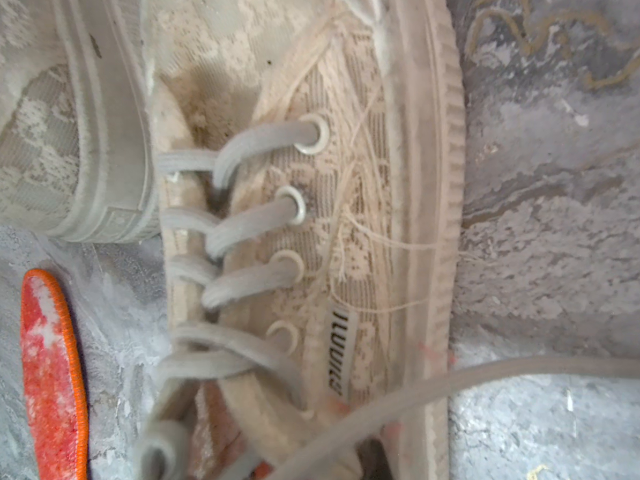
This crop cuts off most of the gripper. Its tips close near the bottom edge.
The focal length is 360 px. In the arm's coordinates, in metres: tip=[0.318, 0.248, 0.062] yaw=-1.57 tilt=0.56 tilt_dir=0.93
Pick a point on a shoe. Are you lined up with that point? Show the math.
Shoe: at (4, 27)
Spot straight below the gripper: (421, 382)
Offset right in the picture ~ -0.129 m
Offset up in the picture ~ 0.119 m
Picture right, in the arm's axes = (cos(yaw), sin(yaw)) = (cos(-1.57), sin(-1.57)) = (0.001, -1.000)
Picture up, in the arm's axes = (-sin(yaw), cos(yaw)) = (1.000, 0.001)
Move = offset right * picture right + offset up * picture up = -0.129 * (0.001, -1.000) + 0.119 * (1.000, 0.001) = (0.119, 0.129) m
Goal = tip + move = (0.318, 0.248) + (0.119, 0.129) = (0.437, 0.377) m
Length of the move = sqrt(0.119**2 + 0.129**2) = 0.176 m
Lined up (within 0.02 m)? 0.176 >= 0.02, so no
